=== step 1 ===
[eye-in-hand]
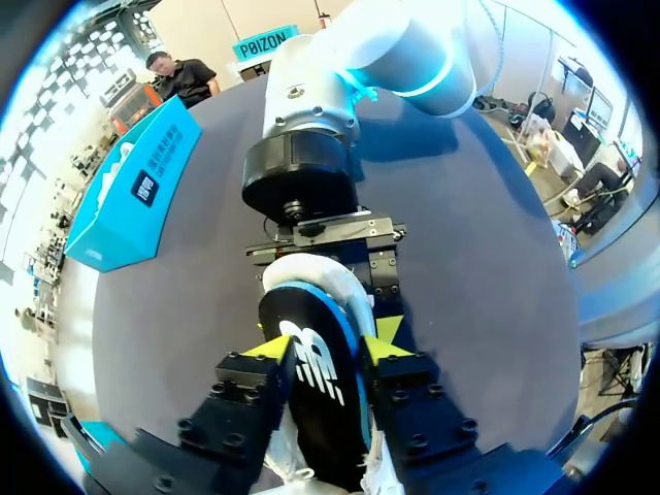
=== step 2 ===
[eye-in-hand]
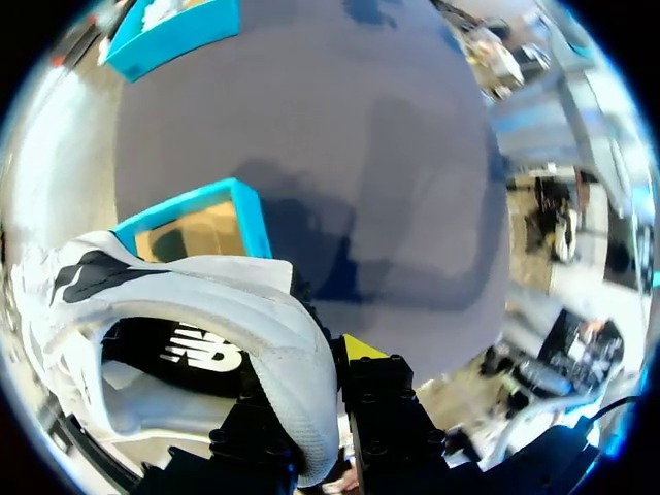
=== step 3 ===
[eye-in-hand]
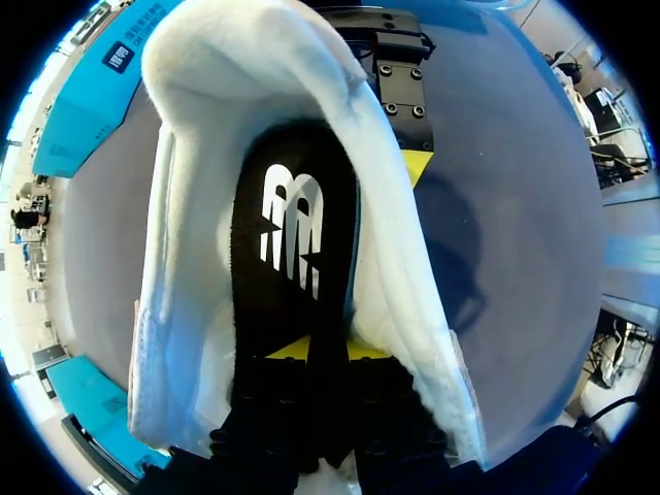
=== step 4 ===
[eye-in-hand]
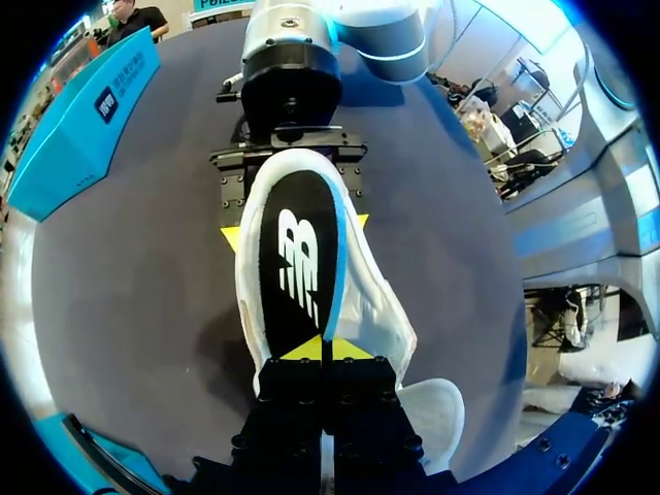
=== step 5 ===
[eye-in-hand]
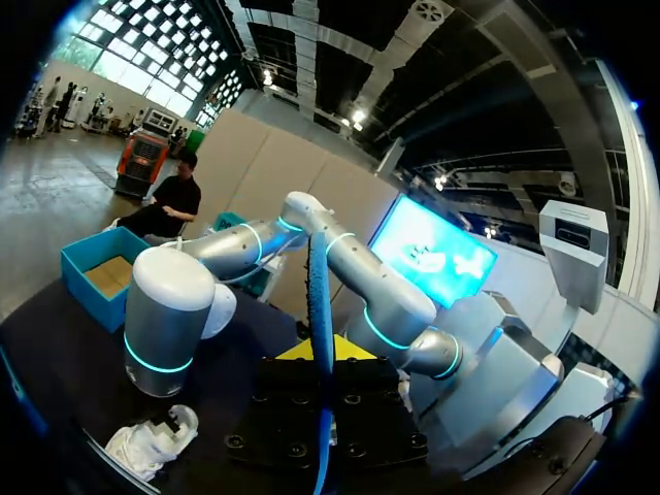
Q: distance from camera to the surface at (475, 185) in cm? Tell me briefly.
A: 501 cm.
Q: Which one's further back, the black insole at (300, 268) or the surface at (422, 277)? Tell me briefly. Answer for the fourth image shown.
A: The surface at (422, 277) is further away.
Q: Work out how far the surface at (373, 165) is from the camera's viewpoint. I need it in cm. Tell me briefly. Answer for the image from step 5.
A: 638 cm or so.
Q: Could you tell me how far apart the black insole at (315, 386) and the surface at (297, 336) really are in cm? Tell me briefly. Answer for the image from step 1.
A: It comes to 3 cm.
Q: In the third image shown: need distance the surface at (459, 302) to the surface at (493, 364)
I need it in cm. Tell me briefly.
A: 7 cm or so.
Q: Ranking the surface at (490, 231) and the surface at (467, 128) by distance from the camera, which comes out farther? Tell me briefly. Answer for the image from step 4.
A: Looks like the surface at (467, 128).
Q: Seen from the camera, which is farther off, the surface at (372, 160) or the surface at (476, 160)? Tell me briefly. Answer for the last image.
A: The surface at (372, 160) is farther.
